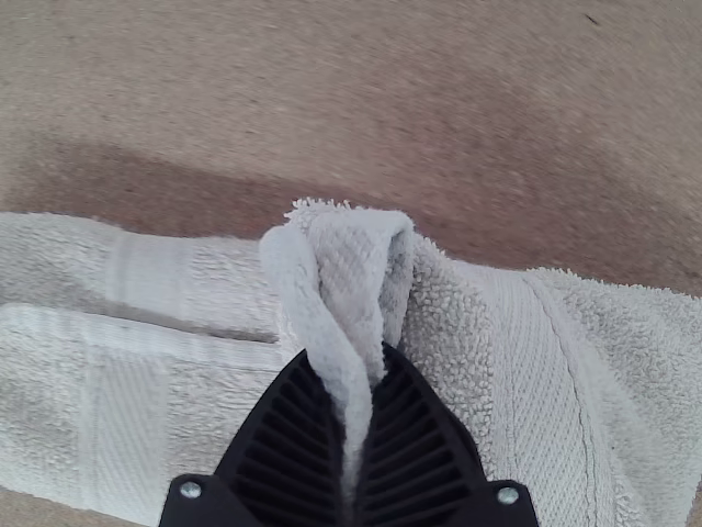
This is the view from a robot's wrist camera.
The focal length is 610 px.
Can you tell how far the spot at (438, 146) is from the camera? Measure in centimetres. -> 18.7 cm.
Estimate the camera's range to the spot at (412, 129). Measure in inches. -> Close to 7.4 in.
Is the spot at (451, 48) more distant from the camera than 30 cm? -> No
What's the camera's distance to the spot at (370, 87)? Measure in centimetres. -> 18.7 cm, roughly.
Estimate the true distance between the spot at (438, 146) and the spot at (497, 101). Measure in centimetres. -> They're about 2.6 cm apart.
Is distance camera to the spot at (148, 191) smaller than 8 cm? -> No
